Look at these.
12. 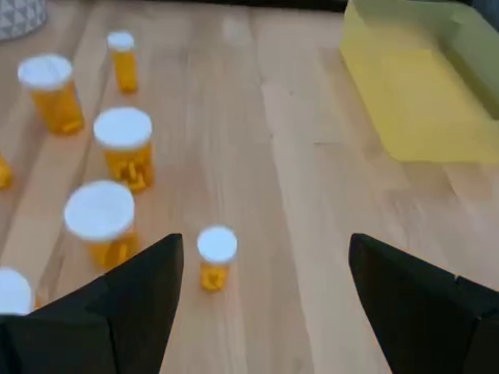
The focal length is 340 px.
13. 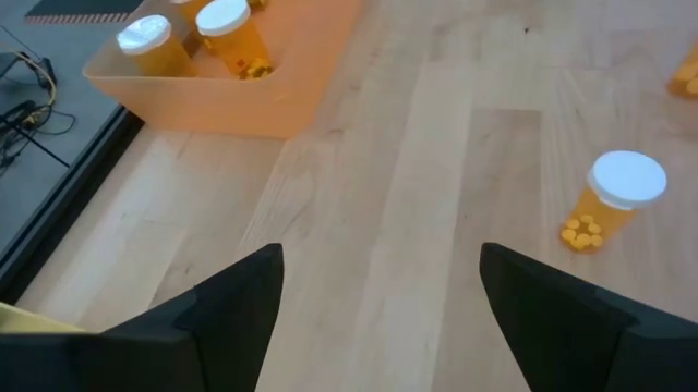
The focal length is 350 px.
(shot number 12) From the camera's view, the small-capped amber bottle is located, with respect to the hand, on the left.
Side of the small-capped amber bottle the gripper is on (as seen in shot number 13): left
